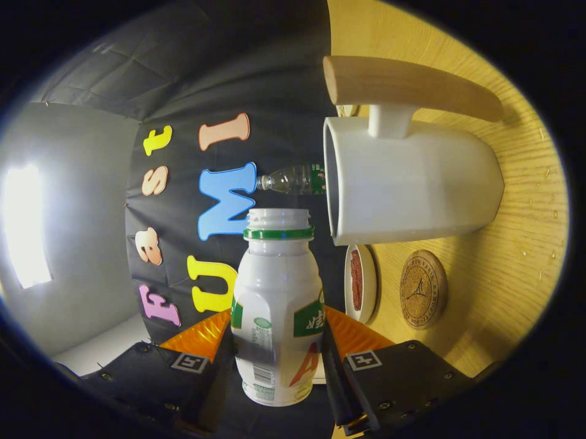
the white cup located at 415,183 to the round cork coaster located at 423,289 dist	0.104 meters.
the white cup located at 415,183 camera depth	0.061 meters.
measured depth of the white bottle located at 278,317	0.087 meters.
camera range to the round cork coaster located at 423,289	0.115 meters.
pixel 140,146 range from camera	0.981 meters.
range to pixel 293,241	0.098 meters.
